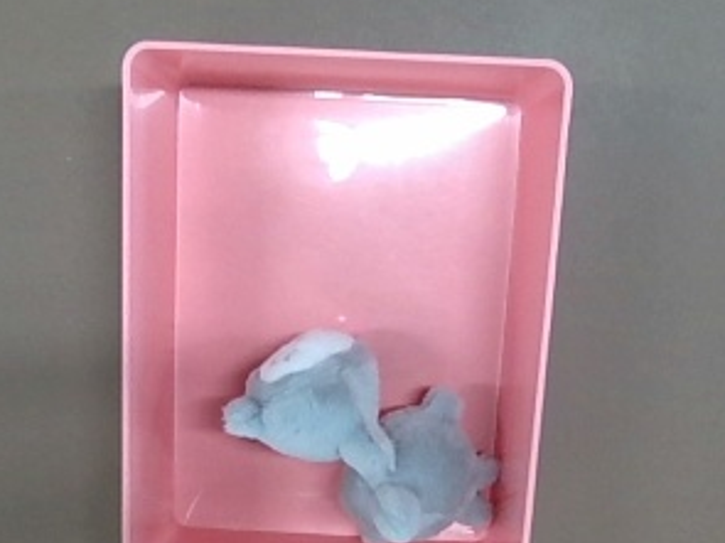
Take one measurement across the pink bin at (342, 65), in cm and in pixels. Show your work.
Real size ≈ 24.8 cm
Edges: (123, 320), (548, 341)
Apparent size = √((548 − 123)² + (341 − 320)²) = 426 px
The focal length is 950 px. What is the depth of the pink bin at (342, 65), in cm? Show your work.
Distance from the camera = focal length × real size / apparent size = 950 × 24.8 / 426 = 55.3 cm
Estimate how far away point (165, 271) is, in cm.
61.2
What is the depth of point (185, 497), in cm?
66.9
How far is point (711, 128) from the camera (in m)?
0.602
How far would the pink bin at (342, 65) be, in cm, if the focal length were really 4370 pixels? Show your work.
Distance from the camera = focal length × real size / apparent size = 4370 × 24.8 / 426 = 254.4 cm
